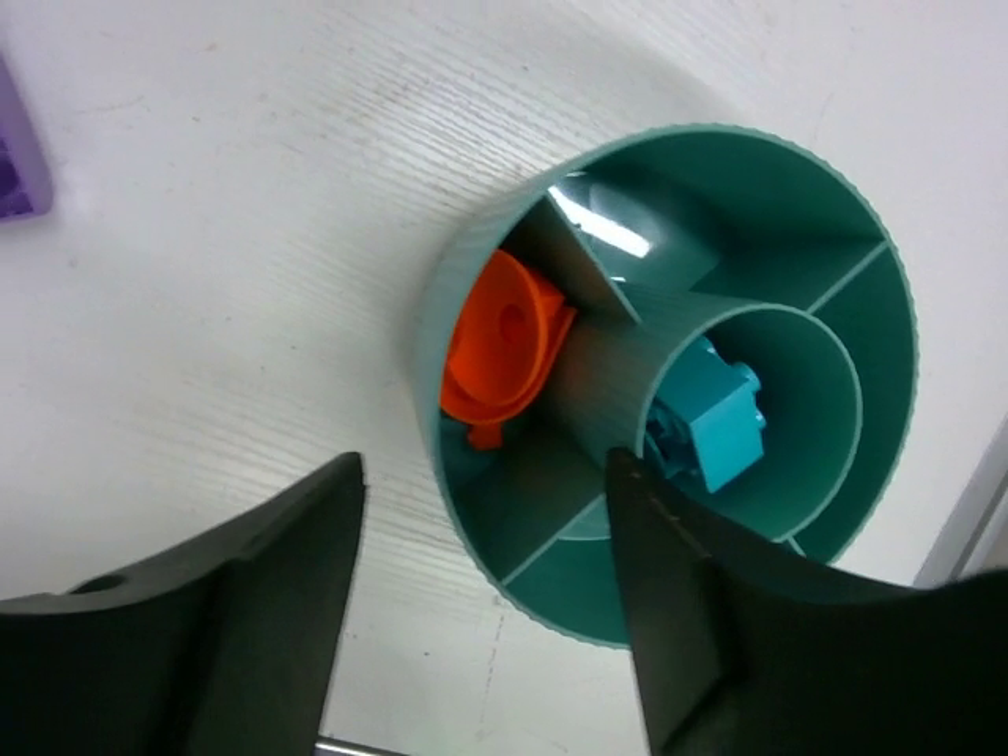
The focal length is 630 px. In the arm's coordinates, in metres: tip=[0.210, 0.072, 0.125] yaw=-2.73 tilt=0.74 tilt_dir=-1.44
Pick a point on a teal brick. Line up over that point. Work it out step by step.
Teal brick: pixel (717, 432)
Where the gripper would land: (450, 417)
Error right in the image: about 0.059 m
Error up in the image: about 0.004 m
Image right, in the arm's axes = (cos(yaw), sin(yaw)) = (cos(-2.73), sin(-2.73)) = (-0.916, -0.400)
Image up, in the arm's axes = (-sin(yaw), cos(yaw)) = (0.400, -0.916)
Move = error right * image right + error up * image up = 0.059 * (-0.916, -0.400) + 0.004 * (0.400, -0.916) = (-0.052, -0.027) m
New position = tip + move = (0.210, 0.072) + (-0.052, -0.027) = (0.158, 0.045) m
Length of the move = sqrt((-0.052)^2 + (-0.027)^2) = 0.059 m
Already lined up (within 0.02 m)? 0.059 >= 0.02, so no
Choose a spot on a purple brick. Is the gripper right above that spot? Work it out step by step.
Purple brick: pixel (13, 166)
Where the gripper would land: (450, 417)
Error right in the image: about -0.124 m
Error up in the image: about 0.078 m
Image right, in the arm's axes = (cos(yaw), sin(yaw)) = (cos(-2.73), sin(-2.73)) = (-0.916, -0.400)
Image up, in the arm's axes = (-sin(yaw), cos(yaw)) = (0.400, -0.916)
Move = error right * image right + error up * image up = -0.124 * (-0.916, -0.400) + 0.078 * (0.400, -0.916) = (0.145, -0.022) m
New position = tip + move = (0.210, 0.072) + (0.145, -0.022) = (0.355, 0.050) m
Length of the move = sqrt(0.145^2 + (-0.022)^2) = 0.147 m
Lined up (within 0.02 m)? 0.147 >= 0.02, so no
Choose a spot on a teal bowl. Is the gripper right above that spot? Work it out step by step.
Teal bowl: pixel (756, 159)
Where the gripper would land: (450, 417)
Error right in the image: about 0.086 m
Error up in the image: about 0.076 m
Image right, in the arm's axes = (cos(yaw), sin(yaw)) = (cos(-2.73), sin(-2.73)) = (-0.916, -0.400)
Image up, in the arm's axes = (-sin(yaw), cos(yaw)) = (0.400, -0.916)
Move = error right * image right + error up * image up = 0.086 * (-0.916, -0.400) + 0.076 * (0.400, -0.916) = (-0.048, -0.104) m
New position = tip + move = (0.210, 0.072) + (-0.048, -0.104) = (0.162, -0.032) m
Length of the move = sqrt((-0.048)^2 + (-0.104)^2) = 0.115 m
Lined up (within 0.02 m)? 0.115 >= 0.02, so no
